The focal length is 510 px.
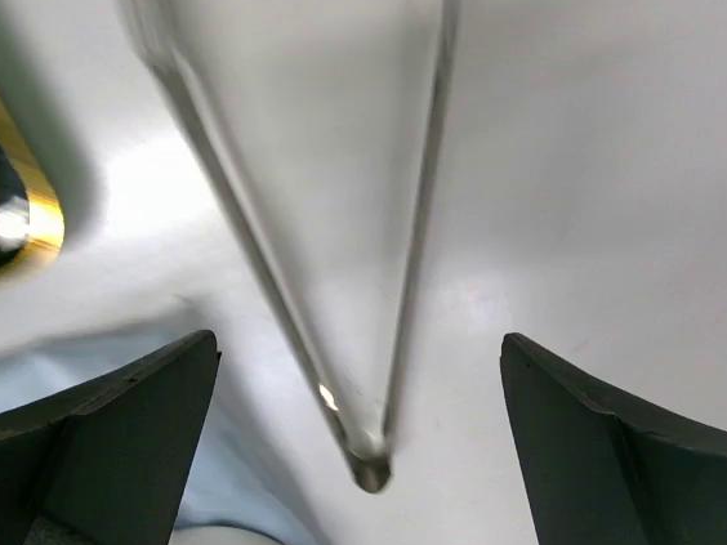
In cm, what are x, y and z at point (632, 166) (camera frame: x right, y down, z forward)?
(12.0, -4.7, 22.3)

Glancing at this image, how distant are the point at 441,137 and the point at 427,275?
6.3 centimetres

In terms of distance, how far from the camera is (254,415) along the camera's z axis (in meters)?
0.259

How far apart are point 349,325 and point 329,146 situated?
0.085m

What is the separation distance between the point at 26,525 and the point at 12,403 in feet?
0.650

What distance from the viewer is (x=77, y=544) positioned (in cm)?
8.3

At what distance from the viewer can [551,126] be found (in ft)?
0.701

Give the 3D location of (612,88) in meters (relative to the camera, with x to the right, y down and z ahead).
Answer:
(0.105, -0.077, 0.209)

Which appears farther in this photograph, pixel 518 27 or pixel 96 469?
pixel 518 27

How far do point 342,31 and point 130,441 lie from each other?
0.161 meters

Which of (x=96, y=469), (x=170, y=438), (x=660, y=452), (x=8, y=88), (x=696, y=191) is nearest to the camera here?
(x=660, y=452)

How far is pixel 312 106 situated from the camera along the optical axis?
0.669 ft

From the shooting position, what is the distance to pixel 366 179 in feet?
0.711

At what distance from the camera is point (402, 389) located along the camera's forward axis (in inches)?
10.23

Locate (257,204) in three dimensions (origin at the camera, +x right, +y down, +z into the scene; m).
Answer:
(-0.045, -0.029, 0.218)

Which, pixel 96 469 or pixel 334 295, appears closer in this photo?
pixel 96 469

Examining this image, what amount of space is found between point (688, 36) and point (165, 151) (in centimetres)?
21.9

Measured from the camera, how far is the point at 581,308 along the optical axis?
0.816 ft

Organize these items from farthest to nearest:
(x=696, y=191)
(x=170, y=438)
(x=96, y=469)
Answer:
(x=696, y=191) → (x=170, y=438) → (x=96, y=469)

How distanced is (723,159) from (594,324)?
0.312 ft

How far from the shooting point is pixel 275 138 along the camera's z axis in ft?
0.681

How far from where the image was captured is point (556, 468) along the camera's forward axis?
0.102m
